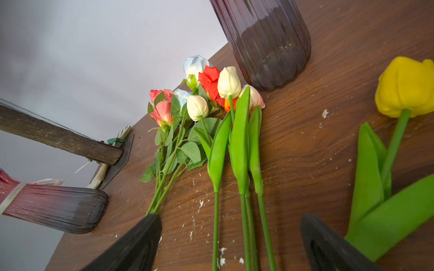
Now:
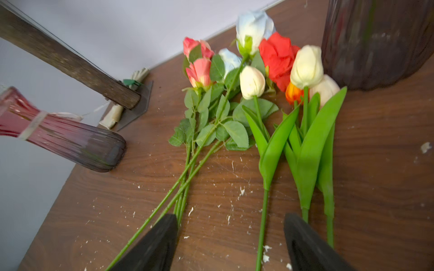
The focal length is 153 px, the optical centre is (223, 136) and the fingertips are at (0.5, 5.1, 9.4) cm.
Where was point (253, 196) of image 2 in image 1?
[210, 204]
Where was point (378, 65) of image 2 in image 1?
[274, 67]
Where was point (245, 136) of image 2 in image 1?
[198, 152]
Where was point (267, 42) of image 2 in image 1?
[203, 74]
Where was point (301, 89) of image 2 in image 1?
[228, 99]
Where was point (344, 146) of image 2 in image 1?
[272, 134]
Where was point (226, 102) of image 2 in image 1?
[182, 129]
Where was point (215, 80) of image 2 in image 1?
[175, 115]
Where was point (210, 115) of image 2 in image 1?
[174, 145]
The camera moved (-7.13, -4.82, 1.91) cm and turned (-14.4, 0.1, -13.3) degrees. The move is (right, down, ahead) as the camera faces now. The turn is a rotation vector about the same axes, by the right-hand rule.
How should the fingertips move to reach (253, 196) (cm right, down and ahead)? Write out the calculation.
Same point in image 1: (210, 204)
Lens distortion: small
Without the rotation = (210, 204) rotated by (14.4, -0.1, 13.3) degrees = (201, 158)
Disparity in x = 201 - 253 = -52 px
Pixels from centre = 201 - 223 = -22 px
Depth = (focal length * move right - pixels from centre * move ahead) / disparity = (153 * (-7.13) - (-22) * 1.91) / (-52) = (-1090.89 - (-42.02)) / (-52) = -1048.87 / (-52) = 20.2 cm
Right of the camera ~ 4.0 cm
Down from the camera ~ 7.4 cm
Offset = (right, down, depth) - fingertips = (4.0, 7.4, 20.2) - (0.5, 5.1, 9.4) = (3.5, 2.3, 10.8) cm
If I closed now, would that point be between the fingertips? no
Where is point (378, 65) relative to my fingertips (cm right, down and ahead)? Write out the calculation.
Same point in image 1: (274, 67)
Lens distortion: small
Without the rotation = (274, 67) rotated by (14.4, -0.1, 13.3) degrees = (303, 31)
Disparity in x = 303 - 378 = -75 px
Pixels from centre = 303 - 223 = 80 px
Depth = (focal length * move right - pixels from centre * move ahead) / disparity = (153 * (-7.13) - 80 * 1.91) / (-75) = (-1090.89 - 152.8) / (-75) = -1243.69 / (-75) = 16.6 cm
Right of the camera ~ 16.9 cm
Down from the camera ~ -7.2 cm
Offset = (right, down, depth) - fingertips = (16.9, -7.2, 16.6) - (0.5, 5.1, 9.4) = (16.4, -12.3, 7.2) cm
If I closed now, would that point be between the fingertips? no
